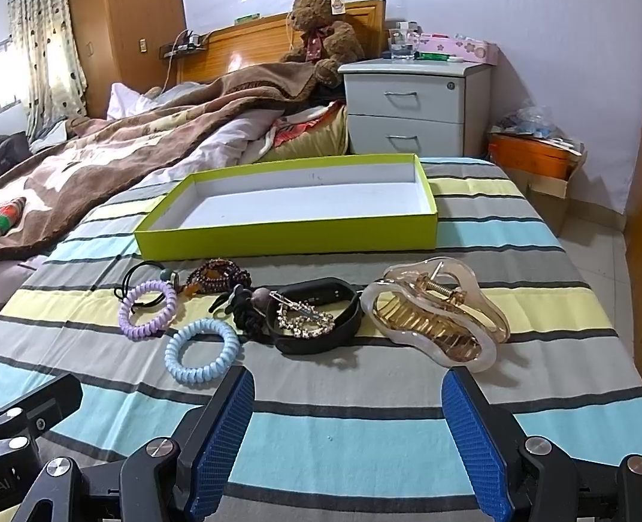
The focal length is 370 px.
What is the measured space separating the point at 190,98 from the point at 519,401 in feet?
5.016

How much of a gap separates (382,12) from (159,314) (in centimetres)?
145.1

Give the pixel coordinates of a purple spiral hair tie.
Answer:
[148, 310]

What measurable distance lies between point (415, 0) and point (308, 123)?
2.471 ft

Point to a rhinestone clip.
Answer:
[312,319]

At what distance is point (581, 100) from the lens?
1011 mm

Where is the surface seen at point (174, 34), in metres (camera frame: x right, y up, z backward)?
(-0.970, 1.477, -1.936)

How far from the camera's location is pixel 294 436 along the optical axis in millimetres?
173

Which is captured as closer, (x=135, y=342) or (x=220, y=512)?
(x=220, y=512)

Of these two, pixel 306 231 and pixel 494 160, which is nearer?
pixel 306 231

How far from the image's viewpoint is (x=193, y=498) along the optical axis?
0.207 feet

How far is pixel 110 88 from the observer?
1900 millimetres

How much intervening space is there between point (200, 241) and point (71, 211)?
530 mm

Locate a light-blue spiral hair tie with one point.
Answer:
(203, 352)

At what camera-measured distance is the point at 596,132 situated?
3.385 feet

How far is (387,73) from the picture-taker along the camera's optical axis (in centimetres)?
97.8

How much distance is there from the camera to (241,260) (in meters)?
0.317

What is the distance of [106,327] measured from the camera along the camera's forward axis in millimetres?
262

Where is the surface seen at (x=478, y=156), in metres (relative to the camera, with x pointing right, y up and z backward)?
(0.543, 0.370, -1.167)

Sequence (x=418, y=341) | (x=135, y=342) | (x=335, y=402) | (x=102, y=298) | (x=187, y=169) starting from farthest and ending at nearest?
1. (x=187, y=169)
2. (x=102, y=298)
3. (x=135, y=342)
4. (x=418, y=341)
5. (x=335, y=402)

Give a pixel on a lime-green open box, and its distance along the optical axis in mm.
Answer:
(288,232), 300 mm

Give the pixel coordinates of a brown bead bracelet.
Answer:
(220,274)
